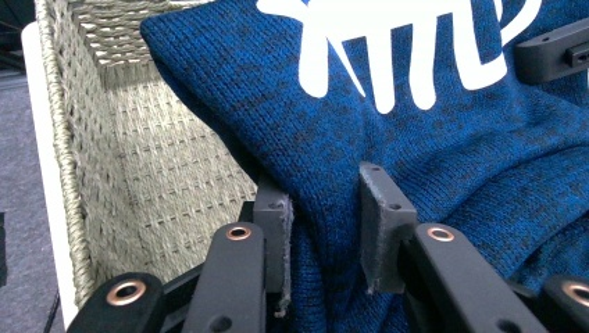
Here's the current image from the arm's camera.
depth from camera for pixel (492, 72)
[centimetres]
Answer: The camera is 16.1 cm from pixel (492, 72).
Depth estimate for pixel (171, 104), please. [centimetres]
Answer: About 31.8 cm.
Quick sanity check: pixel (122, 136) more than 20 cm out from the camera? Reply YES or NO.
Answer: YES
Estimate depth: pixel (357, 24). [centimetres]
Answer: It's 10.8 cm away.
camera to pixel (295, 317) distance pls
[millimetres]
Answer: Roughly 82 mm from the viewpoint.
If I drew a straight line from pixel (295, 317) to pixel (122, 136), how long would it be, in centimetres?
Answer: 27.7 cm or so.
